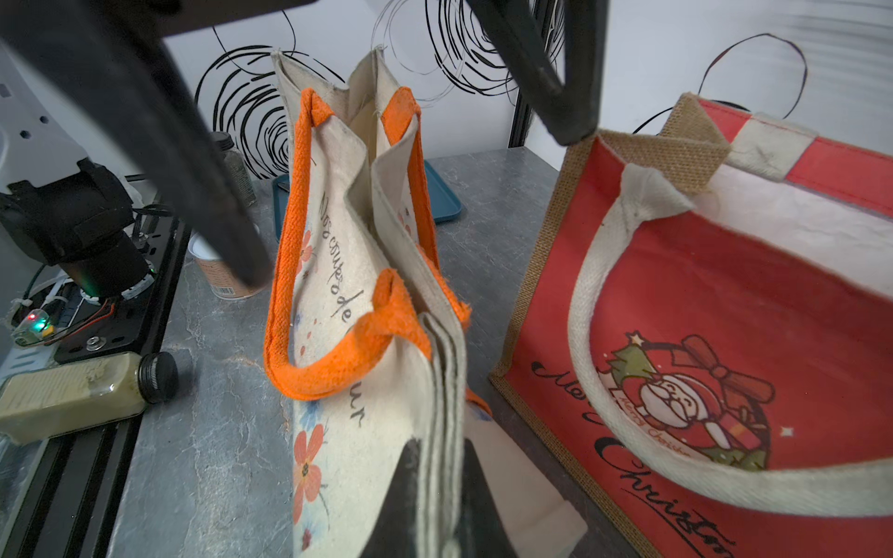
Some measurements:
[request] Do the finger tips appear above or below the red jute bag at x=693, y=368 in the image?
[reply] below
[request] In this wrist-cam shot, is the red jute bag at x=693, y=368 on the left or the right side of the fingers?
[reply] right
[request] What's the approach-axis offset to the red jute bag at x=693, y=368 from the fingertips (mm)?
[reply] about 86 mm
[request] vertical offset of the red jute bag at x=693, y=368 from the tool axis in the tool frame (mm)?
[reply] down 44 mm
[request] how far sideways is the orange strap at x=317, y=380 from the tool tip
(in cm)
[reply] left 5.0 cm
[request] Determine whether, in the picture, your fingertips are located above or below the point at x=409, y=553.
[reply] above
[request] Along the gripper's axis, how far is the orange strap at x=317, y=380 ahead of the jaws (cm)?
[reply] about 3.3 cm
